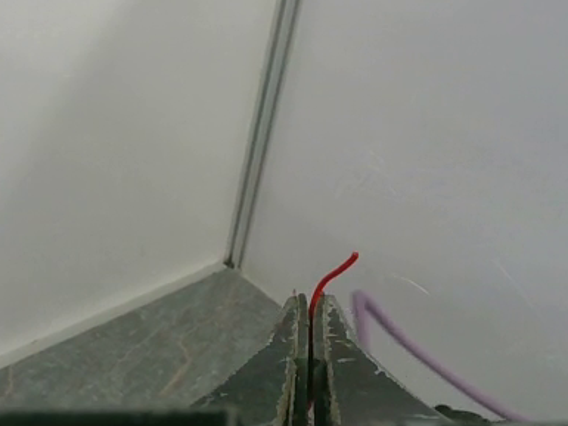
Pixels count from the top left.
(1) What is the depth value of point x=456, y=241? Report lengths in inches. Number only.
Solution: 32.7
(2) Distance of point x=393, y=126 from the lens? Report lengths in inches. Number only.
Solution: 33.7
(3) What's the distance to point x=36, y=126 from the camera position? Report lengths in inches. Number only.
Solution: 28.0
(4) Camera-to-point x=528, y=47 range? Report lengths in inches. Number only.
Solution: 27.7
